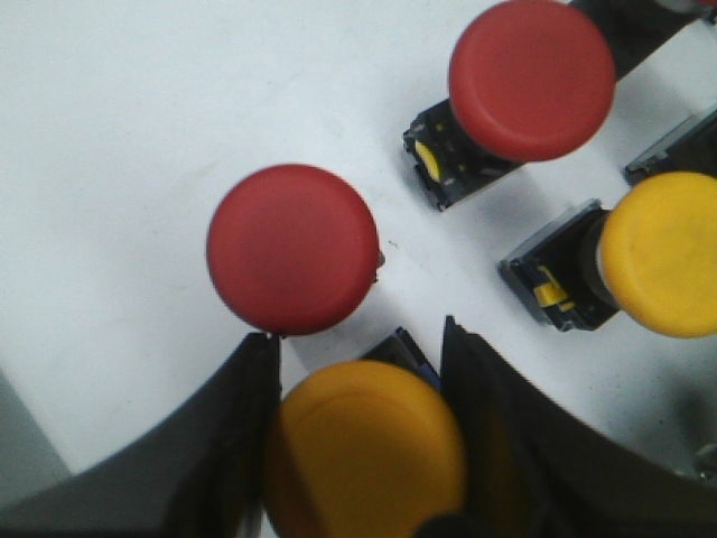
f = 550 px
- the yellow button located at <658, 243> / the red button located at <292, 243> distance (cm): 8.3
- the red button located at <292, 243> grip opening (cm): 3.9
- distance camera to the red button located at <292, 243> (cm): 12.4
